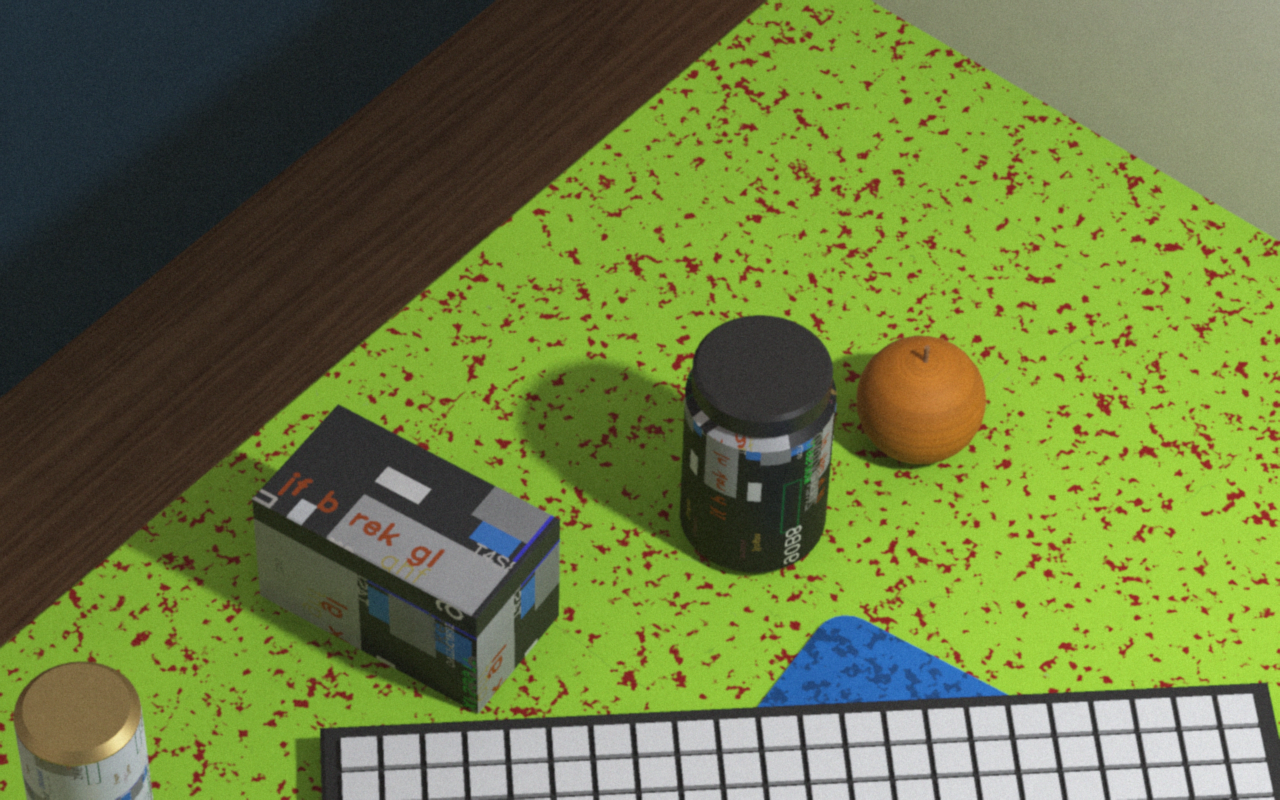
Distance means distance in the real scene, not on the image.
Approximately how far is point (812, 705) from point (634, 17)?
1.40 metres

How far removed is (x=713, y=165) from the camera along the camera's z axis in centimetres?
207.1

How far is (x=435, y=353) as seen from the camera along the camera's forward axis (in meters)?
1.99

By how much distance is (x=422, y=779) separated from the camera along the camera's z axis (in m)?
1.80

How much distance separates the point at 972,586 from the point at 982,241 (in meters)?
0.22

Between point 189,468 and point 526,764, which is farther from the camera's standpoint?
point 189,468

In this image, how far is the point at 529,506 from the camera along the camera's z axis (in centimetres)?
183.1

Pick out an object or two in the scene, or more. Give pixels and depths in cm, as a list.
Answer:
- jar [757,444]: 182.6 cm

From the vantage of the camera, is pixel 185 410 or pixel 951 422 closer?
pixel 951 422

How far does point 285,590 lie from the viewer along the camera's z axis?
1871 mm

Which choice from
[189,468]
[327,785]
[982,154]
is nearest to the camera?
[327,785]

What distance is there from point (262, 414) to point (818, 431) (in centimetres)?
111.5

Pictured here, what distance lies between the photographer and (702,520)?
1882mm

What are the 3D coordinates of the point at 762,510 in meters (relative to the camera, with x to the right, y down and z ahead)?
(0.056, 0.051, 1.859)

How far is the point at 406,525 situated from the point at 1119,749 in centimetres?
33.7

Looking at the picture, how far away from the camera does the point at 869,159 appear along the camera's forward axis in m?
2.08

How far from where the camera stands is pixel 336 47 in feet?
9.87

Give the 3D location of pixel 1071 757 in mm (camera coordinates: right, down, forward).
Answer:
(194, 161, 1815)
